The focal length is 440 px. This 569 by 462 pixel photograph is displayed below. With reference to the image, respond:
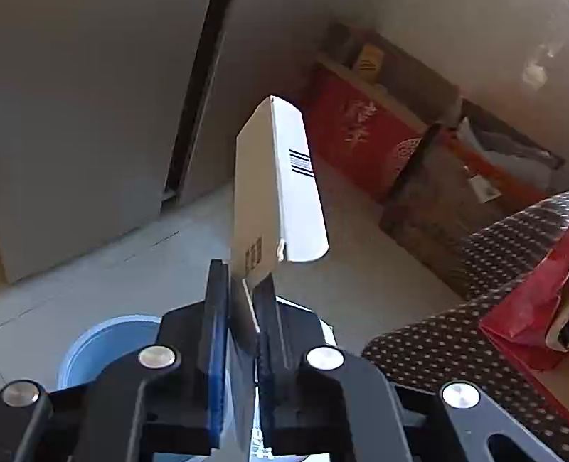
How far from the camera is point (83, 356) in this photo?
56.3 centimetres

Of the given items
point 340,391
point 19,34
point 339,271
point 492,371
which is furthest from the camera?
point 339,271

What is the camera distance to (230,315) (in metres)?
0.11

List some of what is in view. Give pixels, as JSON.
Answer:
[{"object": "blue bin", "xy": [103, 351]}, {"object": "flattened carton", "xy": [274, 180]}]

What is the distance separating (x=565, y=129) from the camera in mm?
1121

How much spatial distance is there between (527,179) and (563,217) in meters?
0.80

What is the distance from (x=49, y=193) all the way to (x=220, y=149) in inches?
17.93

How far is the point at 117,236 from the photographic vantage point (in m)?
0.98

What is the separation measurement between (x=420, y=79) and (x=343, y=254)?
24.55 inches

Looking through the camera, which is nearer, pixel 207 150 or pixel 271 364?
pixel 271 364

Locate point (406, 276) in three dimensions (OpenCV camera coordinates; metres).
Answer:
(0.352, 0.135, 1.239)

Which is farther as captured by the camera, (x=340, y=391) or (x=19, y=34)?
(x=19, y=34)

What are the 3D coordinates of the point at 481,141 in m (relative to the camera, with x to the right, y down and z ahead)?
(0.540, -0.225, 1.099)

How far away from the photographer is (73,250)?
33.60 inches

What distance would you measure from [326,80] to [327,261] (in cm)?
55.3

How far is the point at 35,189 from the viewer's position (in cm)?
64.4

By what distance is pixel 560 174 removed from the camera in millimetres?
1186

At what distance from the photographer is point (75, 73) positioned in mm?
542
